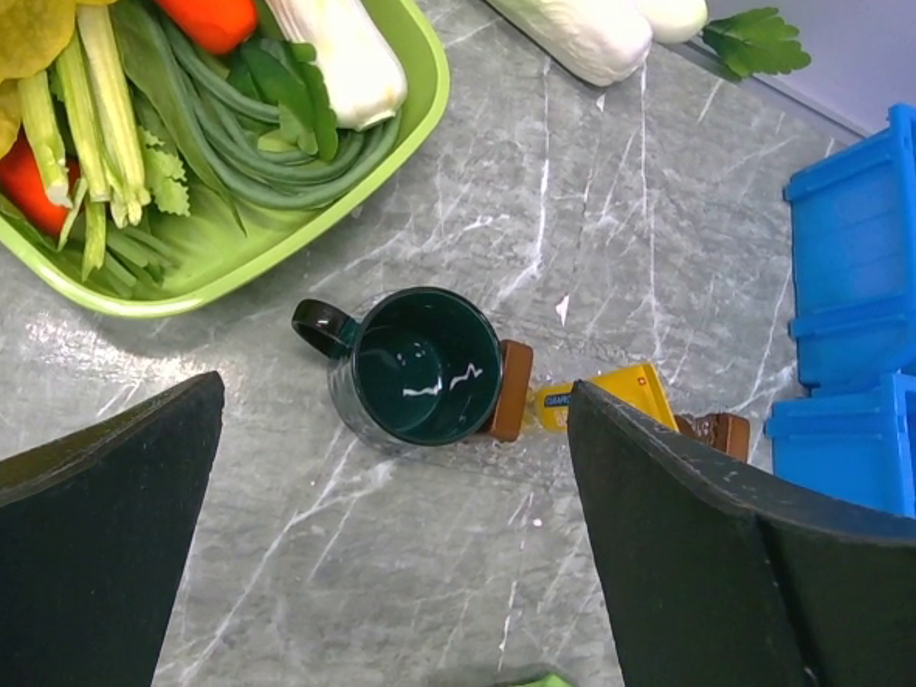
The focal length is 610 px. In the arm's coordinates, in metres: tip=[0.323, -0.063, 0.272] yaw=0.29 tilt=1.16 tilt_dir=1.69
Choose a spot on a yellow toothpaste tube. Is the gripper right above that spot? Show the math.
Yellow toothpaste tube: at (634, 386)
Spot straight below the gripper: (263, 440)
Offset right in the image ~ 0.159 m
Offset up in the image ~ 0.023 m
Image right, in the arm's axes = (cos(yaw), sin(yaw)) = (cos(0.29), sin(0.29)) = (0.958, 0.286)
Image up, in the arm's axes = (-sin(yaw), cos(yaw)) = (-0.286, 0.958)
Move = offset right * image right + offset up * image up = 0.159 * (0.958, 0.286) + 0.023 * (-0.286, 0.958) = (0.146, 0.068) m
Goal = tip + move = (0.323, -0.063) + (0.146, 0.068) = (0.469, 0.005) m
Distance to move = sqrt(0.146**2 + 0.068**2) = 0.161 m
Lined up (within 0.02 m)? 0.161 >= 0.02, so no
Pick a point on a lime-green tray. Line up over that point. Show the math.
Lime-green tray: at (211, 261)
Spot straight below the gripper: (263, 440)
Offset right in the image ~ -0.043 m
Offset up in the image ~ 0.111 m
Image right, in the arm's axes = (cos(yaw), sin(yaw)) = (cos(0.29), sin(0.29)) = (0.958, 0.286)
Image up, in the arm's axes = (-sin(yaw), cos(yaw)) = (-0.286, 0.958)
Move = offset right * image right + offset up * image up = -0.043 * (0.958, 0.286) + 0.111 * (-0.286, 0.958) = (-0.073, 0.094) m
Goal = tip + move = (0.323, -0.063) + (-0.073, 0.094) = (0.250, 0.031) m
Distance to move = sqrt((-0.073)**2 + 0.094**2) = 0.119 m
Lined up to begin with (within 0.02 m)? 0.119 >= 0.02, so no
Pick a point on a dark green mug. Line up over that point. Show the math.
Dark green mug: at (420, 366)
Spot straight below the gripper: (263, 440)
Offset right in the image ~ 0.099 m
Offset up in the image ~ 0.052 m
Image right, in the arm's axes = (cos(yaw), sin(yaw)) = (cos(0.29), sin(0.29)) = (0.958, 0.286)
Image up, in the arm's axes = (-sin(yaw), cos(yaw)) = (-0.286, 0.958)
Move = offset right * image right + offset up * image up = 0.099 * (0.958, 0.286) + 0.052 * (-0.286, 0.958) = (0.080, 0.078) m
Goal = tip + move = (0.323, -0.063) + (0.080, 0.078) = (0.403, 0.015) m
Distance to move = sqrt(0.080**2 + 0.078**2) = 0.112 m
Lined up to begin with (within 0.02 m)? 0.112 >= 0.02, so no
